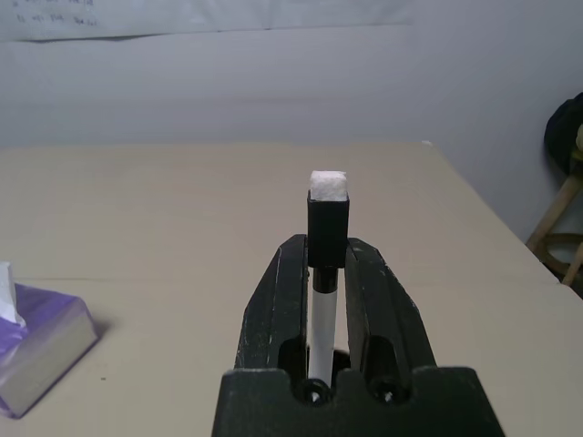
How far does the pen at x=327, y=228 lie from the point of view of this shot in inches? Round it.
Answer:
About 5 inches.
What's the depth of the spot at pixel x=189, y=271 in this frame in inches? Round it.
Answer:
20 inches, roughly.
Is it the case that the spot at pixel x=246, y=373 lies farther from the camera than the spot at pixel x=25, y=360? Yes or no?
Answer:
no
